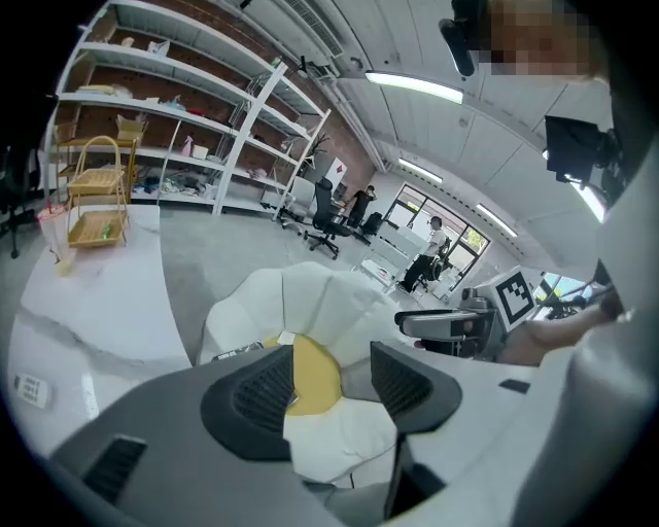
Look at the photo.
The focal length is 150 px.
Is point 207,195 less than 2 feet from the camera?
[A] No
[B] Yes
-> A
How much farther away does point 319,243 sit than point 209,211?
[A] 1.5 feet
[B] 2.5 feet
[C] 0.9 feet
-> B
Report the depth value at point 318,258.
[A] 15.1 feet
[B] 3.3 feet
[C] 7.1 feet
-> C
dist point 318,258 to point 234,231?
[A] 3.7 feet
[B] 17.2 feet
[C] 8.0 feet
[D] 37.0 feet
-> A
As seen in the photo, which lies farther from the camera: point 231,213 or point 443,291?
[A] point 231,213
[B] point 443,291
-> B
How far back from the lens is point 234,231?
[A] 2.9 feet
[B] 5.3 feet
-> B
